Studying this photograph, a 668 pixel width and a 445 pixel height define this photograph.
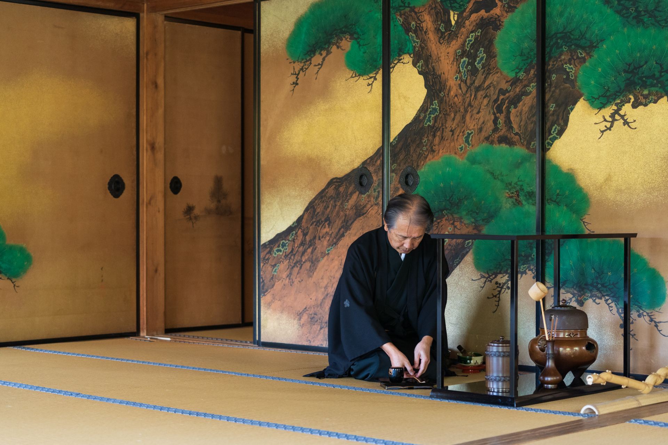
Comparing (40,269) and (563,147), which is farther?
(40,269)

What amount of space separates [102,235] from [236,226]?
1.41m

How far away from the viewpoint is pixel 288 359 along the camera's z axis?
8.68 m

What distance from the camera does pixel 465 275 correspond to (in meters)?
8.29

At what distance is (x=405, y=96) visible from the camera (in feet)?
28.5

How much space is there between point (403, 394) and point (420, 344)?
443mm

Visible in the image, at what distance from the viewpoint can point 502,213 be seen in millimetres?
8068

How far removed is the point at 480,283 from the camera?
8200 mm

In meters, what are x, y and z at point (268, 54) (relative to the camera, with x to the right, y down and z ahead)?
(-0.40, -1.04, 9.80)

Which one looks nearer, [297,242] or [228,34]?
[297,242]

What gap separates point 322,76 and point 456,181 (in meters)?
1.40

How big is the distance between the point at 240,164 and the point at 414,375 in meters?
4.98

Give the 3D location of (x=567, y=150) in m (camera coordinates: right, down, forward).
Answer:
(1.14, -0.35, 7.71)

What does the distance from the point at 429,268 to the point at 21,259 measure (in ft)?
10.9

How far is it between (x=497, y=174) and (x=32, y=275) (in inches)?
131

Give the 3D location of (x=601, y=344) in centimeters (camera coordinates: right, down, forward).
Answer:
(128, 58, 755)

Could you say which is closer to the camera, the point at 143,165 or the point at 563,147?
the point at 563,147

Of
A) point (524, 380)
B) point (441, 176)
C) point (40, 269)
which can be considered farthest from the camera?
point (40, 269)

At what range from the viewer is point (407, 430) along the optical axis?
5.27 m

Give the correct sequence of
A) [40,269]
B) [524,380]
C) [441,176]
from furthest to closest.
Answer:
1. [40,269]
2. [441,176]
3. [524,380]

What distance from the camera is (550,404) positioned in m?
6.17

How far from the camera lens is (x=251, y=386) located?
6.88m

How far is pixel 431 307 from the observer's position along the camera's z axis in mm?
7437
